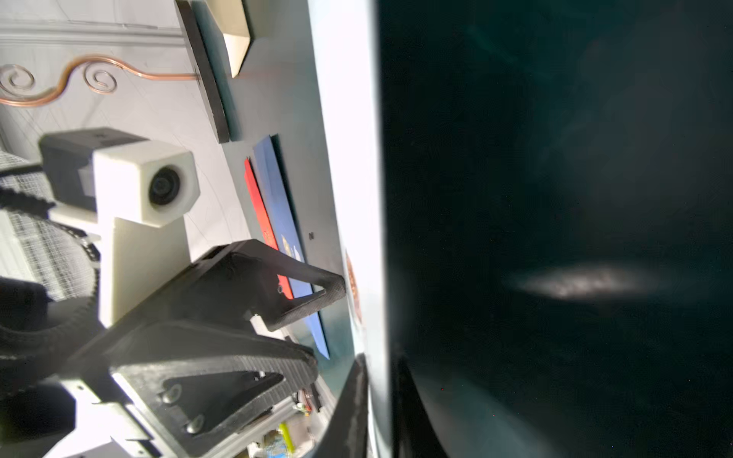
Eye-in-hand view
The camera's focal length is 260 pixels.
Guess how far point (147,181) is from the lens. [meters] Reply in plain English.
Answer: Along the camera's viewing axis, point (147,181) is 0.111 meters out.
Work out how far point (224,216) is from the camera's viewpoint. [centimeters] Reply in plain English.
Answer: From where the picture was taken, point (224,216) is about 71.4 centimeters away.
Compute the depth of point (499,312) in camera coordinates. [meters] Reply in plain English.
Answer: Measured from the camera, point (499,312) is 0.073 meters away.
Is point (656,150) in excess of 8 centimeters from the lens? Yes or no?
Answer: no
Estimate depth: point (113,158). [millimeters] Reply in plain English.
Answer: The distance from the camera to point (113,158) is 105 millimeters.
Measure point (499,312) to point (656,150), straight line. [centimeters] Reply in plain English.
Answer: The straight-line distance between point (499,312) and point (656,150) is 4.8 centimeters.
